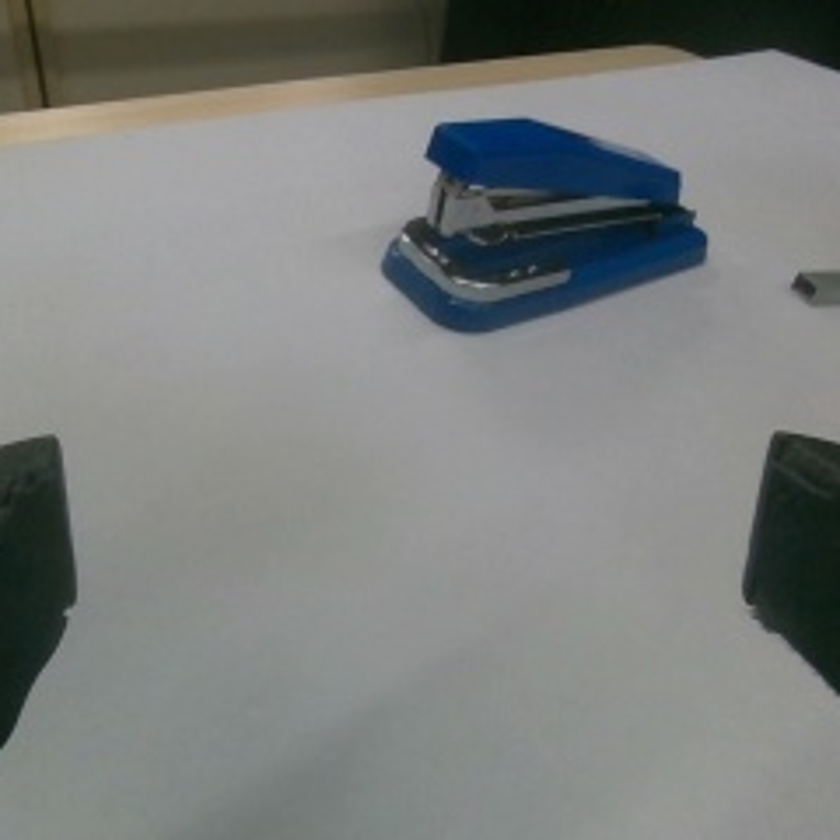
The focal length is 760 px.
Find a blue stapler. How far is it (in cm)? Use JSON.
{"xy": [558, 222], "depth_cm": 27.5}
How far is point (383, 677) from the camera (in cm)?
16.2
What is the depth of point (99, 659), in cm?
16.0
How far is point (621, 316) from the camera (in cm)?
27.7
